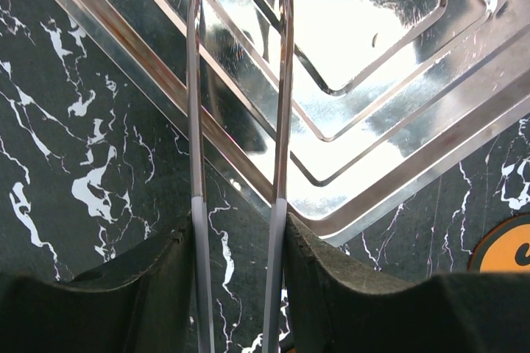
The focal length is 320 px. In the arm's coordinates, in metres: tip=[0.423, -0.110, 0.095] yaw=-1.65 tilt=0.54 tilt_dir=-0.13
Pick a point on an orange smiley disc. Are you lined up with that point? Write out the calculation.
Orange smiley disc: at (519, 248)
Where the gripper would land: (237, 172)
Gap right in the image: about 0.223 m
Gap up in the image: about -0.067 m
Image right, in the arm's axes = (cos(yaw), sin(yaw)) = (cos(-1.65), sin(-1.65)) = (-0.079, -0.997)
Image up, in the arm's axes = (-sin(yaw), cos(yaw)) = (0.997, -0.079)
Move = gap right * image right + gap up * image up = 0.223 * (-0.079, -0.997) + (-0.067) * (0.997, -0.079) = (-0.084, -0.217) m
Goal = tip + move = (0.423, -0.110) + (-0.084, -0.217) = (0.339, -0.327) m
Length of the move = sqrt((-0.084)^2 + (-0.217)^2) = 0.233 m
Lined up (within 0.02 m)? 0.233 >= 0.02, so no
